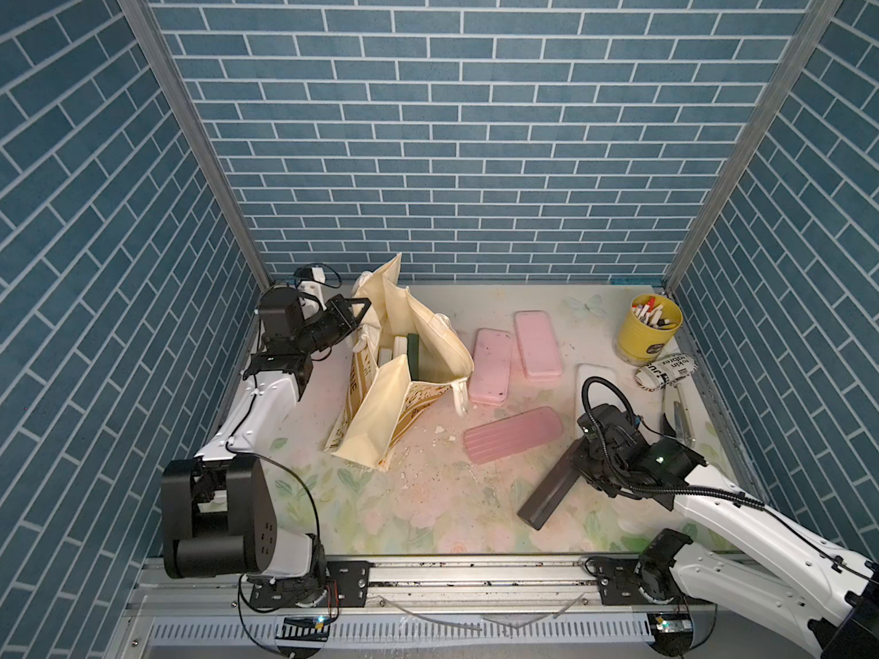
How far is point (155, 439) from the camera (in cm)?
80.1
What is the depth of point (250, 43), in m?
0.797
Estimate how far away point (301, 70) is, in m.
0.830
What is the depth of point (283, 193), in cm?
104.1
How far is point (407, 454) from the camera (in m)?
0.908
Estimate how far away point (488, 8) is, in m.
0.751
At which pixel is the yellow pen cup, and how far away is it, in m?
(651, 321), 1.015 m
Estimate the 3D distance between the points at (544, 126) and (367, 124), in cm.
38.4
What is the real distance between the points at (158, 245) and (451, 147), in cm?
62.8
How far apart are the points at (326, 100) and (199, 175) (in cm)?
34.5
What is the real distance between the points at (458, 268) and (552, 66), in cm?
55.8
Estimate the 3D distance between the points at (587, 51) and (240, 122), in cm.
72.4
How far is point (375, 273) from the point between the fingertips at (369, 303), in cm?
5.9
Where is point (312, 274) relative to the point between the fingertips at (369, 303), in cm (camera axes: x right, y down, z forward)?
-9.4, -4.9, -6.0
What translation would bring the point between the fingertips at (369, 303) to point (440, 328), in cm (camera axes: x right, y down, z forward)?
14.1, 5.1, -2.7
